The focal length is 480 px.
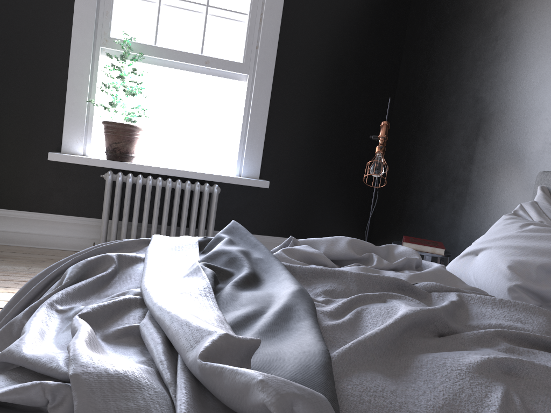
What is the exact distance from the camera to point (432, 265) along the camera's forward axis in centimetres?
227

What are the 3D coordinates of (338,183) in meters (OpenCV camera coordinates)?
(0.68, -0.35, 5.13)

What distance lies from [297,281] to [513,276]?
3.91 feet

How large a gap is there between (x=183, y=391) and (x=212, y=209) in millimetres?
3661

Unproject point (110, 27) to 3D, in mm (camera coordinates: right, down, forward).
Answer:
(-1480, -1691, 4269)

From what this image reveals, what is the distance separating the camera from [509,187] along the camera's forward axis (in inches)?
132

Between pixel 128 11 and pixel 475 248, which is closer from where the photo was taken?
pixel 475 248

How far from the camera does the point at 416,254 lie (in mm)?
2285

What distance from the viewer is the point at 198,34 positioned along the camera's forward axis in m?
4.48

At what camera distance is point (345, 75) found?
16.3ft

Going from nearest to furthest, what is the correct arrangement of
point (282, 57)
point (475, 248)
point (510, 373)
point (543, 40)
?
point (510, 373) → point (475, 248) → point (543, 40) → point (282, 57)

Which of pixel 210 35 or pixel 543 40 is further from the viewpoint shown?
pixel 210 35

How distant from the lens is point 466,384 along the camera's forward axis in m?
1.13

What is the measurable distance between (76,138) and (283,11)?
2332 millimetres

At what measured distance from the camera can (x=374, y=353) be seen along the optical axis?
1.22 meters

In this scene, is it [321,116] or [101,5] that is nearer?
[101,5]

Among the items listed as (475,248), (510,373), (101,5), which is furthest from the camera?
(101,5)

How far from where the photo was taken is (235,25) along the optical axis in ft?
14.9

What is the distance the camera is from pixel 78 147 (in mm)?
4324

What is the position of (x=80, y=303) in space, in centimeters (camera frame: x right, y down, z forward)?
(-60, 27, 148)

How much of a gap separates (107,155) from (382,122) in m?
2.43

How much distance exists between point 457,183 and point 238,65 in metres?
2.29

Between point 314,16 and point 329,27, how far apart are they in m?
0.19
